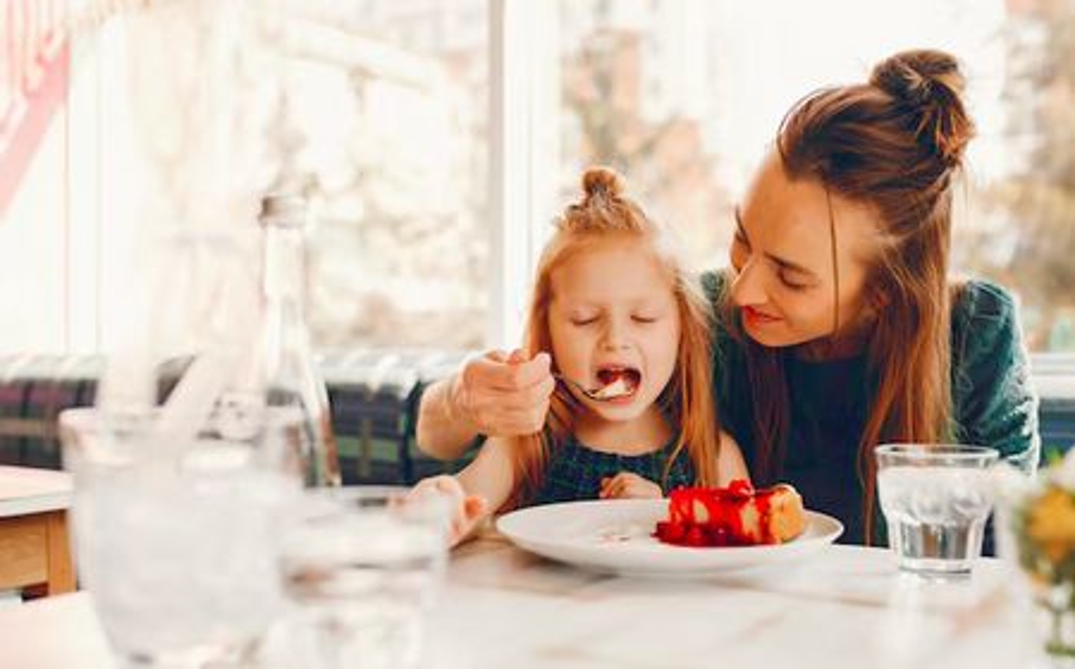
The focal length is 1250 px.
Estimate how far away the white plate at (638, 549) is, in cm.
111.2
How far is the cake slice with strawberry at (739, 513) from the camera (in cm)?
112.2
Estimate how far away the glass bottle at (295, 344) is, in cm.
95.3
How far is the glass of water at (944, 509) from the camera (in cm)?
104.5
